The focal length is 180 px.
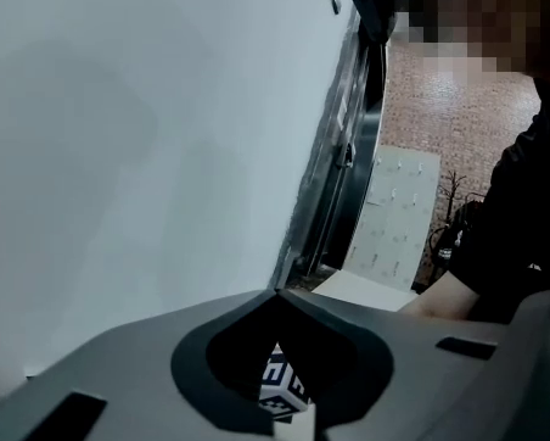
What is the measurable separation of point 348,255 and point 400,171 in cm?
123.9

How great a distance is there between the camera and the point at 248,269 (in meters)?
0.468

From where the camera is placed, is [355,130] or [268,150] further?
[355,130]

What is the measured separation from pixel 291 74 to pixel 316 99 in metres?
0.176

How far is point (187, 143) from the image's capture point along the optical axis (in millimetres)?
229

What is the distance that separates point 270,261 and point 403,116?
3.148m

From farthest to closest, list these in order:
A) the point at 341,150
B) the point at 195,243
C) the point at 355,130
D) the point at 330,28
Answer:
the point at 355,130
the point at 341,150
the point at 330,28
the point at 195,243

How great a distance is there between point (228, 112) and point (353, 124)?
165.1 cm

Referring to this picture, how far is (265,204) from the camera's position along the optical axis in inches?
17.37

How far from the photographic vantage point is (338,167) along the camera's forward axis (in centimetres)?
133.7

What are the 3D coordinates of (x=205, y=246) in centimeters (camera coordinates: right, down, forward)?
(-12.4, 4.9, 32.1)

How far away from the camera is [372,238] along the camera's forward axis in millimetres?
2078

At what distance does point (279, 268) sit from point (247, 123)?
1.426 ft

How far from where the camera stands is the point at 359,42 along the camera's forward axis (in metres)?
1.255

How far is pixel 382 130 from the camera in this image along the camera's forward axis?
7.829ft

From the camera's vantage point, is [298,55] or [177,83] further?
[298,55]

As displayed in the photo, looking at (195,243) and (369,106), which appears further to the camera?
(369,106)

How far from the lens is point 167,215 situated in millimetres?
241

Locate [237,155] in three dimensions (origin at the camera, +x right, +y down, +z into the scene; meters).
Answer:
(-0.068, -0.117, 0.315)

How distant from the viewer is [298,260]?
58.11 inches

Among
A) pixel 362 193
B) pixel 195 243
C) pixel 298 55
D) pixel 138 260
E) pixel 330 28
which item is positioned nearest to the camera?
pixel 138 260

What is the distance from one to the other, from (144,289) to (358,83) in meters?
2.083

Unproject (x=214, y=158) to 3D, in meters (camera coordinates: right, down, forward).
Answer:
(-0.098, -0.097, 0.277)
